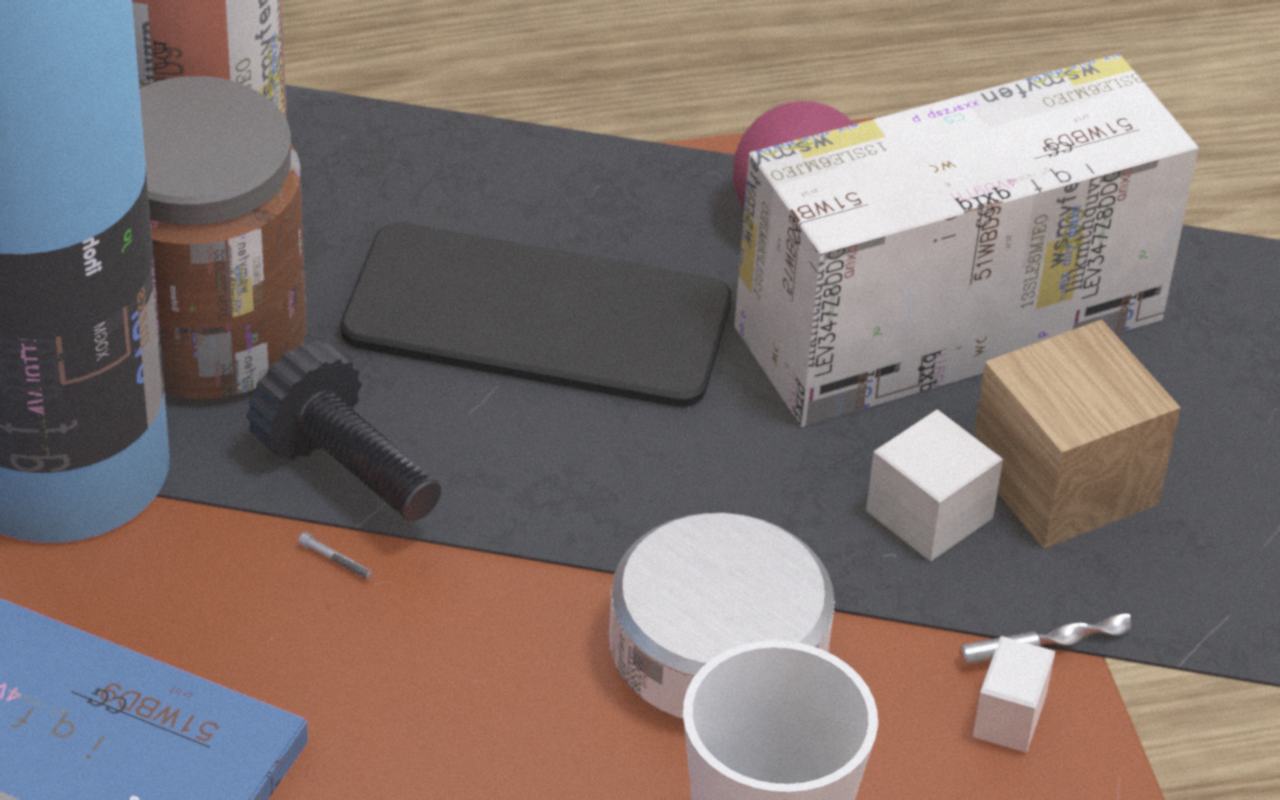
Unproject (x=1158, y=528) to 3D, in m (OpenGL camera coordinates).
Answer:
(0.210, -0.052, -1.359)

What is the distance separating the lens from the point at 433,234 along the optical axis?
1.453 metres

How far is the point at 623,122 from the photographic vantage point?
2523mm

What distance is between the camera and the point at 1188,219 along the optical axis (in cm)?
247.2

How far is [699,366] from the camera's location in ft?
4.600

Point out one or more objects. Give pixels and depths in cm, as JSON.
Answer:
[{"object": "box", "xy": [959, 235], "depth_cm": 134.9}, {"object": "phone", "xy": [538, 314], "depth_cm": 142.0}]

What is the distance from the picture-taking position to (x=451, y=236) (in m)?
1.452

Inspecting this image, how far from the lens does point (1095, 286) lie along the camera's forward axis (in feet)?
4.624

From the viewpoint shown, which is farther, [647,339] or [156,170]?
[647,339]

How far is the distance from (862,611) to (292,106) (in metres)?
0.383

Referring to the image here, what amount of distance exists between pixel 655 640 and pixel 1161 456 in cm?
23.1

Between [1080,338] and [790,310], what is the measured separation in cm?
11.7

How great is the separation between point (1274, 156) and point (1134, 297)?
1.141 metres

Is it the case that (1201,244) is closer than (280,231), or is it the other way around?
(280,231)

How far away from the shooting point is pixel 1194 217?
2474 millimetres

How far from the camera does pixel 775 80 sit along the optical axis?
2.565 metres

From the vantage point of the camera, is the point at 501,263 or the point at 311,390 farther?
the point at 501,263

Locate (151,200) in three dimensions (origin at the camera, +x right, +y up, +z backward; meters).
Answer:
(-0.190, 0.078, -1.310)
